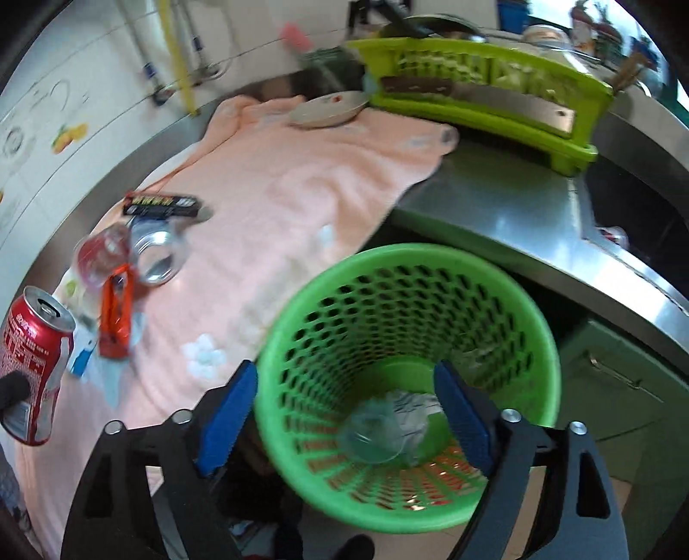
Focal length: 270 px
Depth of point (410, 282) minus depth of point (436, 480)? Tell me briefly.
Point (410, 282) is farther by 8.5cm.

For this image, is the camera closer to point (242, 347) or not, when compared with point (430, 83)? Return a boolean.
true

Which is closer to the camera if you compare point (279, 136) and point (166, 216)? Tell me briefly.
Point (166, 216), by the look of it.

